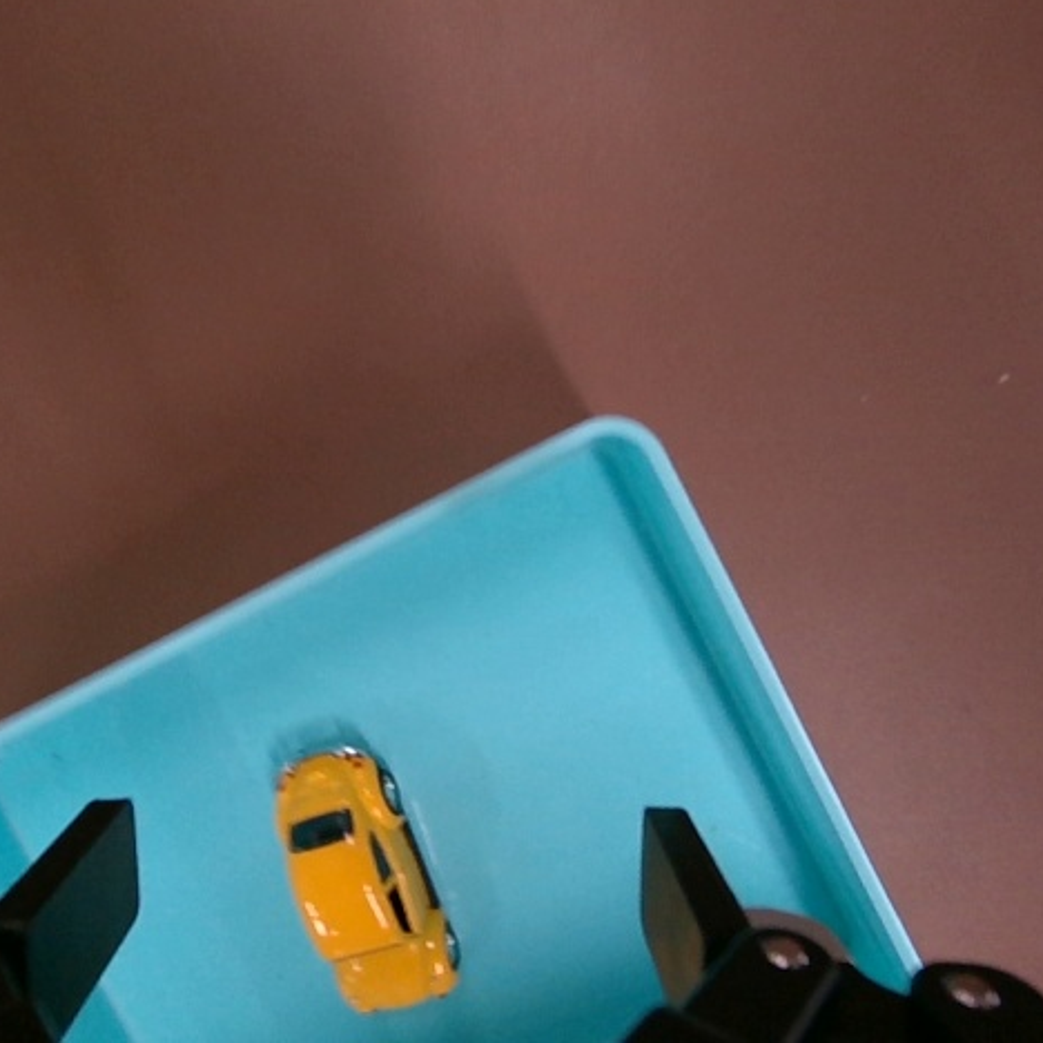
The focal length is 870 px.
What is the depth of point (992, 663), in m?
0.305
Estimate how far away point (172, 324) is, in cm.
33.1
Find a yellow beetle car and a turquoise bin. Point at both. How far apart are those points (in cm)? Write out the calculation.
Yellow beetle car: pixel (366, 897), depth ≈ 30.8 cm
Turquoise bin: pixel (540, 642), depth ≈ 32.6 cm
Difference in the image plane ≈ 10.9 cm
Depth difference = 32.6 - 30.8 = 1.8 cm
Total distance = √(difference in the image plane² + depth difference²) = √(10.9² + 1.8²) = 11.0 cm
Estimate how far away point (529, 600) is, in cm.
32.5
